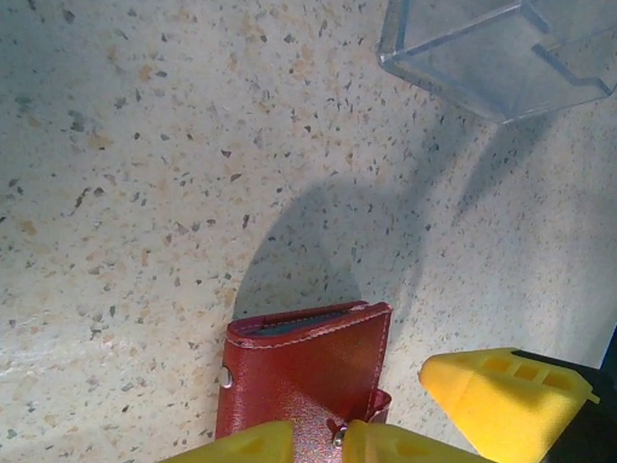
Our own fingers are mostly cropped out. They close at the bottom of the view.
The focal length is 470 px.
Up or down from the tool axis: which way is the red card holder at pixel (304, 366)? down
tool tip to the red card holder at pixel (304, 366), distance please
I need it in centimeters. 7 centimeters
